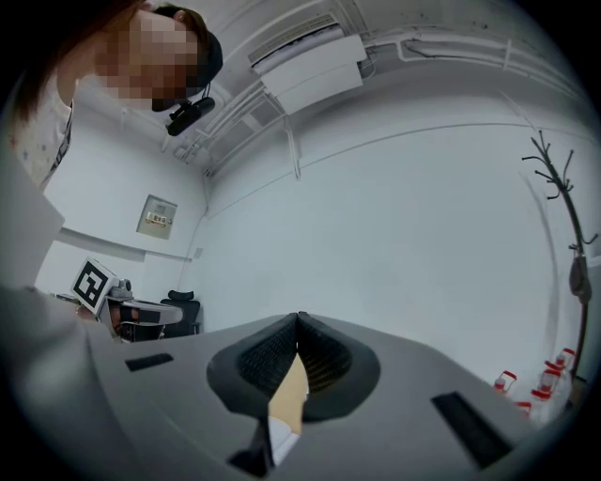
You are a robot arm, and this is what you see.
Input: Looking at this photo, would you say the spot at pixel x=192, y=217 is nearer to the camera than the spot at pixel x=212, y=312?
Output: no
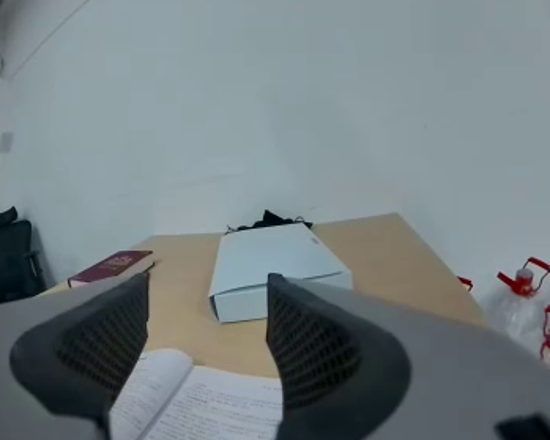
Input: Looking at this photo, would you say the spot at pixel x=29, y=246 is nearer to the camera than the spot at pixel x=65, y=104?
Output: no
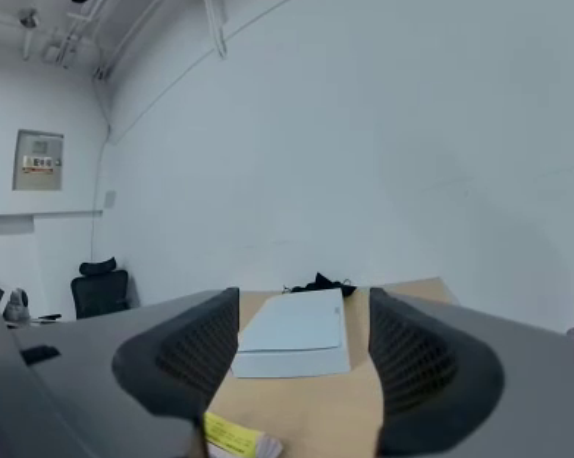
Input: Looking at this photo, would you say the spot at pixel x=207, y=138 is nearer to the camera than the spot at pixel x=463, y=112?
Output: no
